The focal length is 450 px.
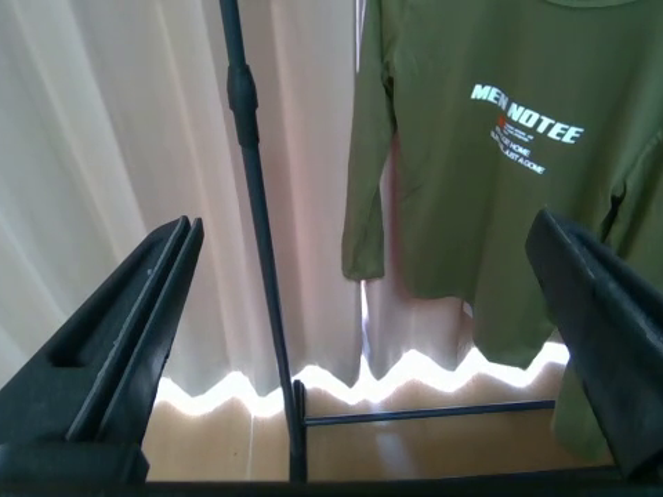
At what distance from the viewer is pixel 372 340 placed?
1.053 meters

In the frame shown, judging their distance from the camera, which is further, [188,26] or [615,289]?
[188,26]

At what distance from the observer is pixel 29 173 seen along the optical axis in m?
0.758

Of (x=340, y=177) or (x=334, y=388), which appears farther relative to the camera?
(x=334, y=388)

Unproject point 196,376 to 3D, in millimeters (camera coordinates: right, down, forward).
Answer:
(-339, 320, 1114)

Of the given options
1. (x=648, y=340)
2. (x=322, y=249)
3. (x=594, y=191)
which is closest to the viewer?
(x=648, y=340)

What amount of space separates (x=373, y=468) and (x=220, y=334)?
1.536ft

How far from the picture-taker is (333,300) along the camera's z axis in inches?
39.43

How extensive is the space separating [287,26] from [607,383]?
2.260 feet

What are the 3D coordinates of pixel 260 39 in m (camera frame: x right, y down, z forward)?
(-0.110, -0.318, 0.678)

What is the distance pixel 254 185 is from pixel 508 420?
2.831ft

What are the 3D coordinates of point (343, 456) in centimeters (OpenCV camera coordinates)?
(2.5, 48.2, 103.3)

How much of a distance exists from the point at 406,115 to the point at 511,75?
15.3cm

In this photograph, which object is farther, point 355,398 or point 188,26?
point 355,398

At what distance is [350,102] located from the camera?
2.280 ft

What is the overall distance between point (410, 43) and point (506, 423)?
89.3 cm

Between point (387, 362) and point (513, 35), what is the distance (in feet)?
2.655

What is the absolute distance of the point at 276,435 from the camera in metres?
1.091

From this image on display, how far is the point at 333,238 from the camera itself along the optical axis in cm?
89.0

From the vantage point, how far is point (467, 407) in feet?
3.534

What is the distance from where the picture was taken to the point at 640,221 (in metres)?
0.458

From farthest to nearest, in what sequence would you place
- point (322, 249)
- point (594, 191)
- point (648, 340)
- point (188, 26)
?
point (322, 249), point (188, 26), point (594, 191), point (648, 340)

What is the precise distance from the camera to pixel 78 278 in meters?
0.919
